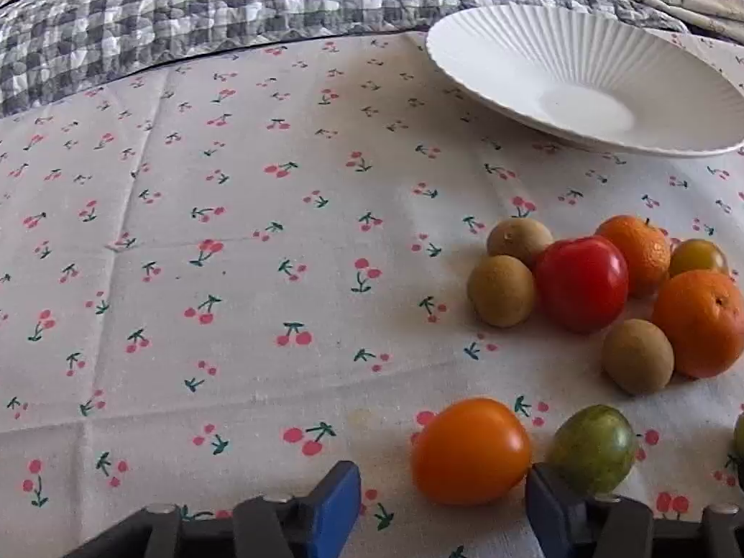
Can you tell how far the plate is from the camera, in metres? Roughly is fine. -> From the viewpoint of this photo, the plate is 0.34 m away.
Would you mind estimating how wide the orange tomato near (473, 453) is, in metres? Roughly is fine. -> The orange tomato near (473, 453) is roughly 0.04 m across.
nearer the camera? the cherry-print cloth or the orange tomato near (473, 453) -> Measured from the camera, the closer of the cherry-print cloth and the orange tomato near (473, 453) is the orange tomato.
Measure the straight-line distance from the plate near (601, 83) to the orange fruit near (701, 310). Report lengths in metres. Roughly is fine. -> The distance of the plate near (601, 83) from the orange fruit near (701, 310) is about 0.24 m.
What is the distance between the camera and the orange fruit near (701, 310), in metres? Roughly is fine. -> In camera coordinates, the orange fruit near (701, 310) has a depth of 0.19 m.
